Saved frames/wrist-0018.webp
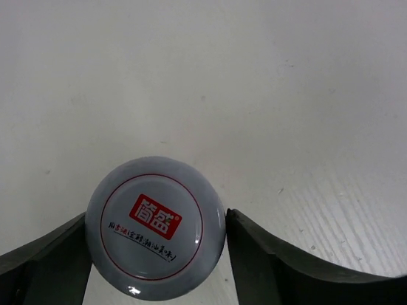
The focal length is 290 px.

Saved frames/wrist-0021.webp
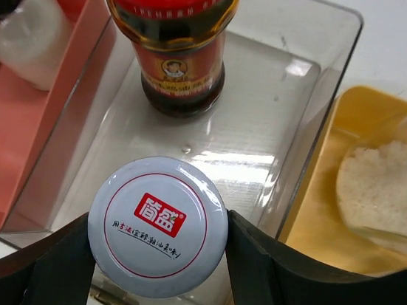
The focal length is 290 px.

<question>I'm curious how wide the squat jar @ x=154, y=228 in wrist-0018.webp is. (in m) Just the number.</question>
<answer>0.058</answer>
